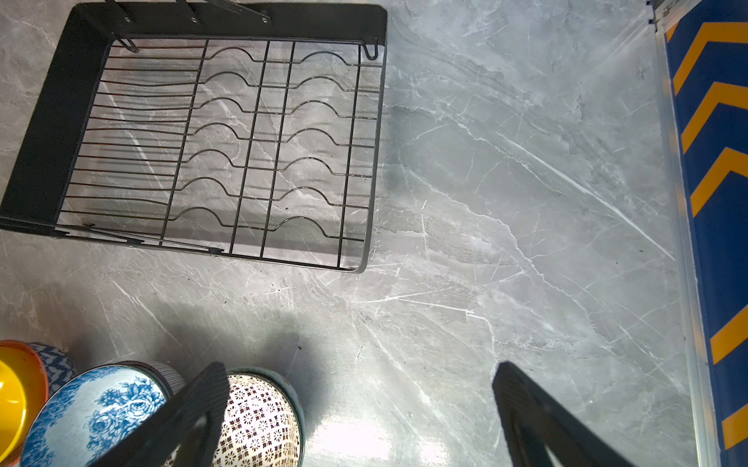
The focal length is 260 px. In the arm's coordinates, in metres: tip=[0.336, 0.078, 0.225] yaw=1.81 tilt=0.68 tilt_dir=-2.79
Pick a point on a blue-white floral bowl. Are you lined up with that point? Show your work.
Blue-white floral bowl: at (110, 397)
Where the gripper would land if it went straight down: (379, 314)
Offset right in the image ≈ -0.276 m
Offset up in the image ≈ -0.074 m
Image right, in the arm's axes = (cos(yaw), sin(yaw)) = (cos(1.81), sin(1.81)) = (-0.237, 0.972)
Image up, in the arm's axes = (-sin(yaw), cos(yaw)) = (-0.972, -0.237)
Move = offset right × image right + offset up × image up = -0.276 × (-0.237, 0.972) + (-0.074) × (-0.972, -0.237) = (0.137, -0.251) m
New position = tip + move = (0.336, 0.078) + (0.137, -0.251) = (0.473, -0.173) m
Distance to move = √(0.137² + (-0.251)²) = 0.286 m
Lined up (within 0.02 m)? 0.286 ≥ 0.02, so no
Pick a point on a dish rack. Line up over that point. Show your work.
Dish rack: at (201, 141)
Where the gripper would land if it went straight down: (379, 314)
Offset right in the image ≈ -0.238 m
Offset up in the image ≈ 0.211 m
Image right, in the arm's axes = (cos(yaw), sin(yaw)) = (cos(1.81), sin(1.81)) = (-0.237, 0.972)
Image up, in the arm's axes = (-sin(yaw), cos(yaw)) = (-0.972, -0.237)
Move = offset right × image right + offset up × image up = -0.238 × (-0.237, 0.972) + 0.211 × (-0.972, -0.237) = (-0.149, -0.281) m
New position = tip + move = (0.336, 0.078) + (-0.149, -0.281) = (0.187, -0.203) m
Distance to move = √((-0.149)² + (-0.281)²) = 0.318 m
Lined up before moving (within 0.02 m)? 0.318 ≥ 0.02, so no
